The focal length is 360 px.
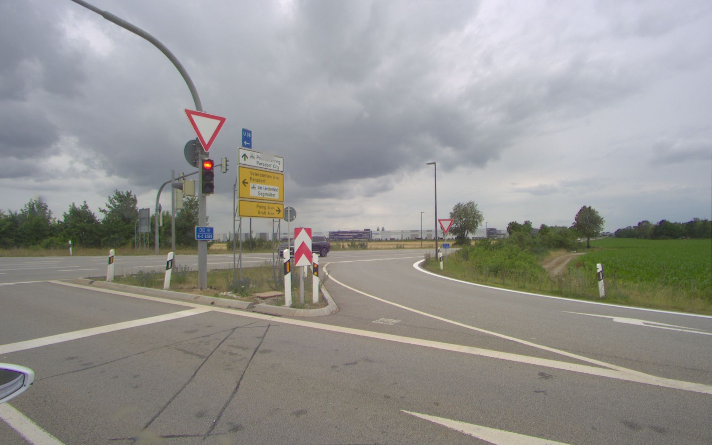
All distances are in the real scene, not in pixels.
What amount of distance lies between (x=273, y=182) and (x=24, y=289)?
7.67 meters

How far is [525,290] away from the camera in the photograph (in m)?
12.5

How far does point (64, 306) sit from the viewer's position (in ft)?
25.0

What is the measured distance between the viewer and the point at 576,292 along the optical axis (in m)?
11.1

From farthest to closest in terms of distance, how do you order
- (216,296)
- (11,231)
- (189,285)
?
(11,231)
(189,285)
(216,296)

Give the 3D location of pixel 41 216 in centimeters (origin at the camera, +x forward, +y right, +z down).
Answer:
(3720, -3219, -129)

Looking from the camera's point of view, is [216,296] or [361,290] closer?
[216,296]

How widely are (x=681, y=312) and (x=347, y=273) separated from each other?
1127 centimetres

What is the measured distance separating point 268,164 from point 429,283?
737cm

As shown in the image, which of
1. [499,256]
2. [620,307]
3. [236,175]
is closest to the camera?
[620,307]

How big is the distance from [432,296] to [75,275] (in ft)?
41.8

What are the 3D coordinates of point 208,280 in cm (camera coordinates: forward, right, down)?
(1176, -476, 159)

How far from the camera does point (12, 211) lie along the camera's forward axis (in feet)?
123

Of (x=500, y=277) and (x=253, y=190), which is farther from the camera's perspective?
(x=500, y=277)

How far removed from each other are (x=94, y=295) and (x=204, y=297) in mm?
3109

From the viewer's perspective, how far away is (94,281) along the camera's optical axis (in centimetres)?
1140

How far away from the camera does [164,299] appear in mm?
8481

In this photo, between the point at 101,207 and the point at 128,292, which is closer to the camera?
the point at 128,292

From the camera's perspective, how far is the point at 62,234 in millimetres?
38247

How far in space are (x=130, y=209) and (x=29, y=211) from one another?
9322 mm

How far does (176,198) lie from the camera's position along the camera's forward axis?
14.0 meters

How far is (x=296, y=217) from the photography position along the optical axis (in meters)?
18.5

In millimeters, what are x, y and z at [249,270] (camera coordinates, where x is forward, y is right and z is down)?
(16744, -4928, 1821)
